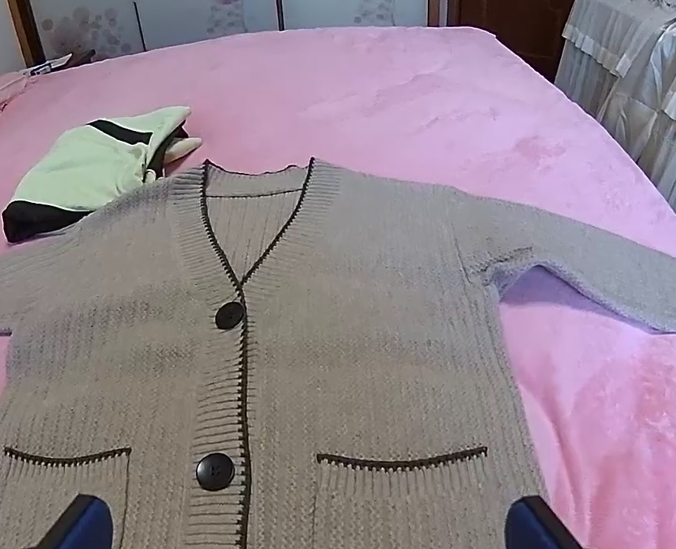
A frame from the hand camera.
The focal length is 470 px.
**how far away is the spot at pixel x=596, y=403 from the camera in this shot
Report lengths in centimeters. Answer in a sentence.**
The camera is separated from the spot at pixel x=596, y=403 by 37 cm.

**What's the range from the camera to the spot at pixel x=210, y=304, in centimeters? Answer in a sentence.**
The scene depth at the spot at pixel x=210, y=304 is 46 cm.

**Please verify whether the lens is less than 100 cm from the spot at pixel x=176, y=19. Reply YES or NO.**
NO

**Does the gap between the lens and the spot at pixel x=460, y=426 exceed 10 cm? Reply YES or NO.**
YES

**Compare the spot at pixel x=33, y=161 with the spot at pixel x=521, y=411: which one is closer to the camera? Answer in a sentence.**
In this photo, of the spot at pixel x=33, y=161 and the spot at pixel x=521, y=411, the one closer to the camera is the spot at pixel x=521, y=411.

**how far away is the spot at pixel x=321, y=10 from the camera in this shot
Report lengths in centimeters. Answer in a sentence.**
Along the camera's viewing axis, the spot at pixel x=321, y=10 is 200 cm out.

